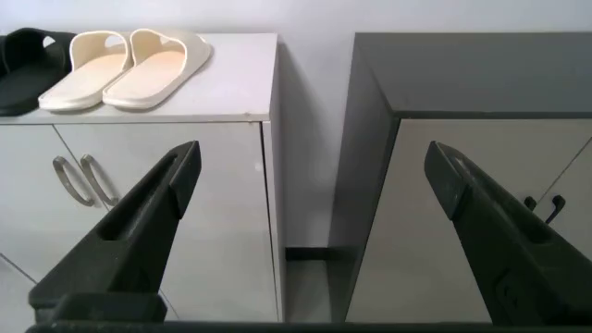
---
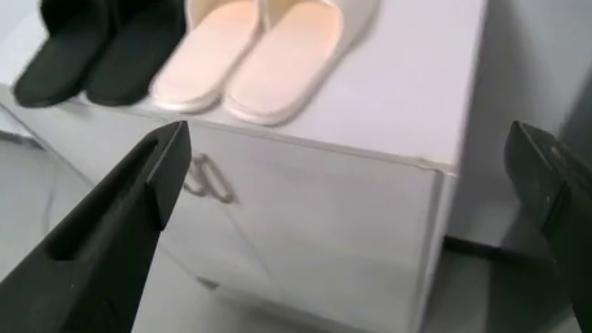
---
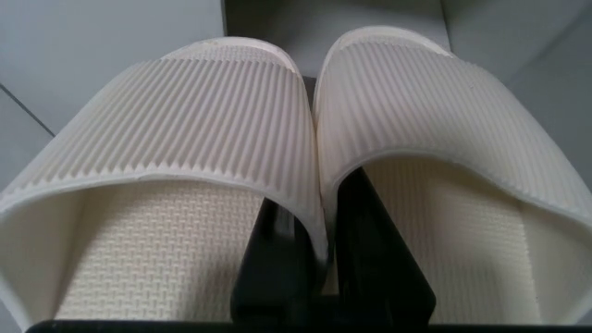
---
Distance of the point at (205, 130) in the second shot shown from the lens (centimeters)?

39.4 cm.

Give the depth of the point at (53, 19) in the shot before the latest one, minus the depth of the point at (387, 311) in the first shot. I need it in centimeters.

-25.9 cm.

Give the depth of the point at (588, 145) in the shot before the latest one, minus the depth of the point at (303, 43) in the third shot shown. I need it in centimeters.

10.2 cm.

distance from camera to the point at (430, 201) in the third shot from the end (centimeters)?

48.1 cm.

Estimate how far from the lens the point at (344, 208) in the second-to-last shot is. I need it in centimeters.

43.0 cm.

